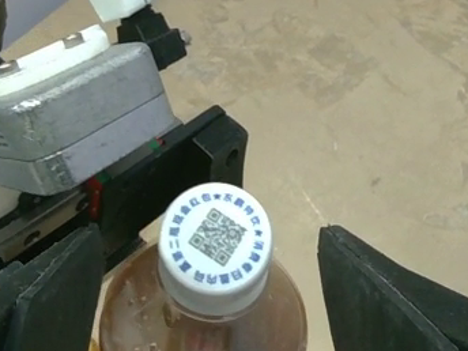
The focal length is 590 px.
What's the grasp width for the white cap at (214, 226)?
2.7cm

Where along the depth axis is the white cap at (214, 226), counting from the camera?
14.9cm

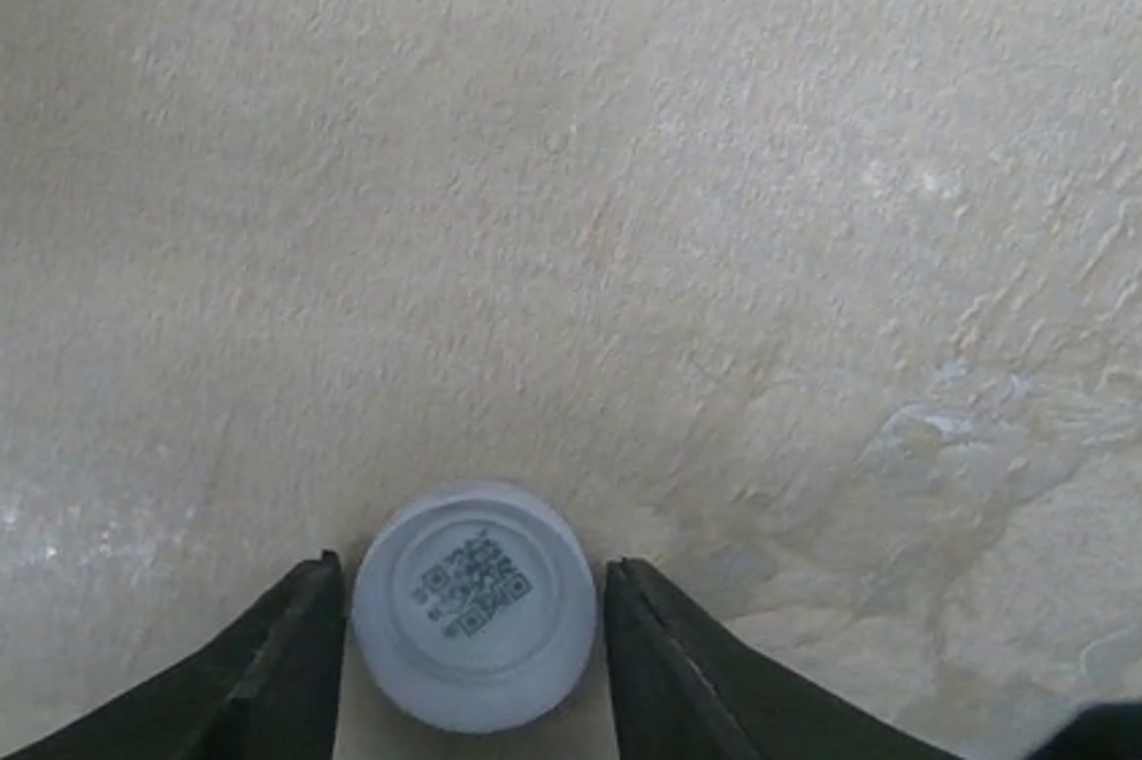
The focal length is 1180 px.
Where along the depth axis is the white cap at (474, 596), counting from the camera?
15.0cm

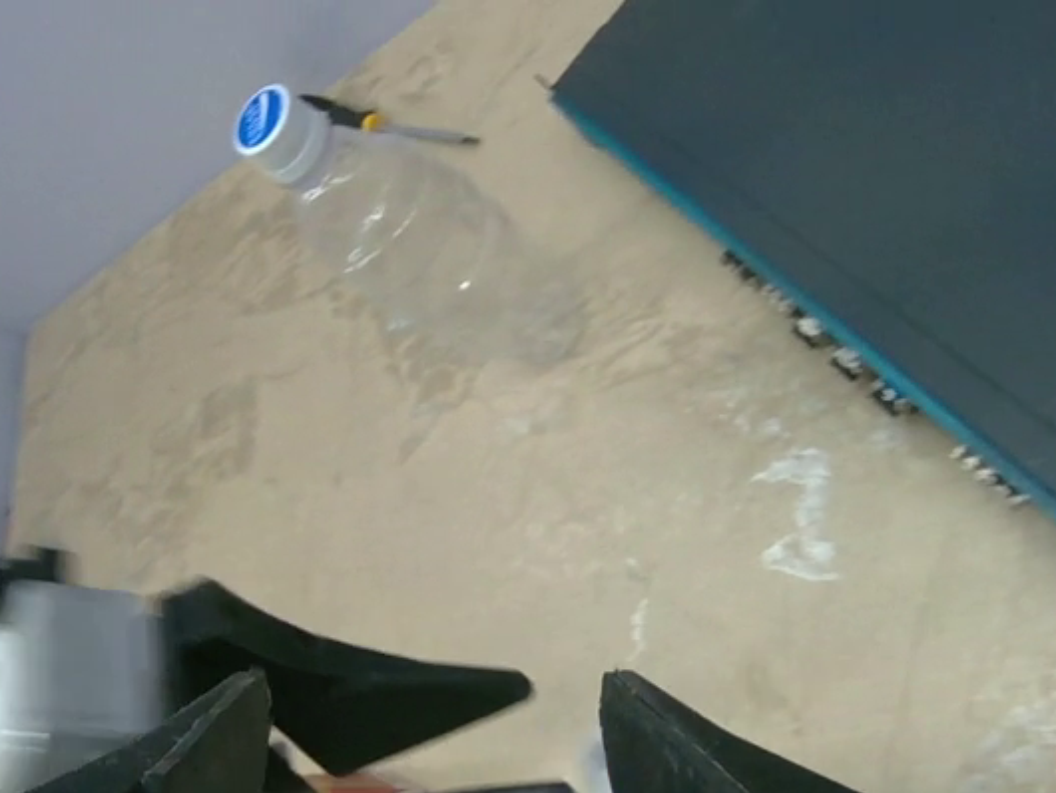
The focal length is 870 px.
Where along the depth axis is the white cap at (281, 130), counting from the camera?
32.1cm

